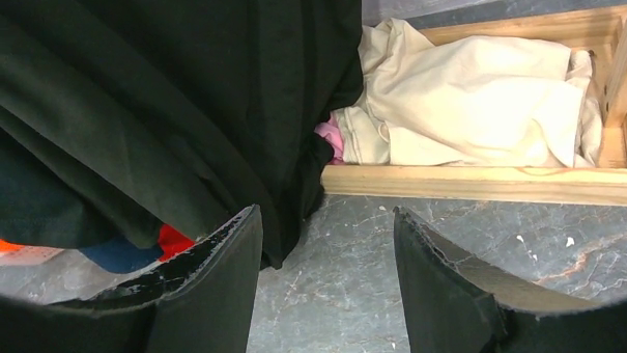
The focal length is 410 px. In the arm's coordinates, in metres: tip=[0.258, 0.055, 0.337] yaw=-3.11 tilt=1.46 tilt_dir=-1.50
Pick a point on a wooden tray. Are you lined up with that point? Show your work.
Wooden tray: at (623, 37)
Where the gripper would land if it went straight down: (444, 351)
Error right in the picture ≈ 0.223 m
Error up in the picture ≈ 0.250 m
Picture right, in the arm's axes = (cos(yaw), sin(yaw)) = (cos(-3.11), sin(-3.11)) = (-1.000, -0.032)
Picture up, in the arm's axes = (-sin(yaw), cos(yaw)) = (0.032, -1.000)
Move = error right * picture right + error up * picture up = 0.223 * (-1.000, -0.032) + 0.250 * (0.032, -1.000) = (-0.215, -0.257) m
Target = tip + move = (0.258, 0.055) + (-0.215, -0.257) = (0.043, -0.202) m
Distance to move = sqrt((-0.215)^2 + (-0.257)^2) = 0.335 m
Lined up (within 0.02 m)? 0.335 >= 0.02, so no
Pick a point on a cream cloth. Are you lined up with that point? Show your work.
Cream cloth: at (478, 100)
Where the gripper would land if it went straight down: (444, 351)
Error right in the picture ≈ 0.084 m
Error up in the picture ≈ 0.239 m
Picture right, in the arm's axes = (cos(yaw), sin(yaw)) = (cos(-3.11), sin(-3.11)) = (-1.000, -0.032)
Picture up, in the arm's axes = (-sin(yaw), cos(yaw)) = (0.032, -1.000)
Move = error right * picture right + error up * picture up = 0.084 * (-1.000, -0.032) + 0.239 * (0.032, -1.000) = (-0.076, -0.242) m
Target = tip + move = (0.258, 0.055) + (-0.076, -0.242) = (0.182, -0.187) m
Distance to move = sqrt((-0.076)^2 + (-0.242)^2) = 0.254 m
Lined up (within 0.02 m)? 0.254 >= 0.02, so no
